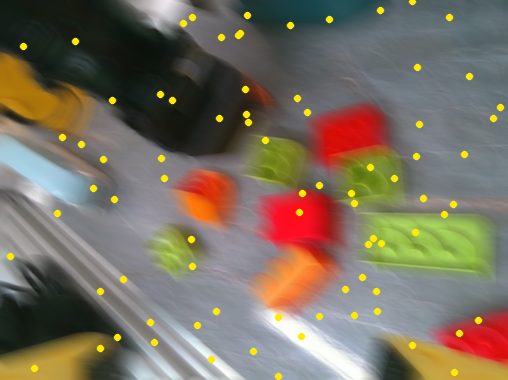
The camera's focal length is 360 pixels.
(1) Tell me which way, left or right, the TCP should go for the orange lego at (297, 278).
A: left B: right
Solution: B
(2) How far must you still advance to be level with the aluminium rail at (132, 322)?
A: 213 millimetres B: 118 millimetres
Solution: A
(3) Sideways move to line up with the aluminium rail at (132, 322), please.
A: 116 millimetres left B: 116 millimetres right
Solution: A
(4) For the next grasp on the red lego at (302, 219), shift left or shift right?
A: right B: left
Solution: A
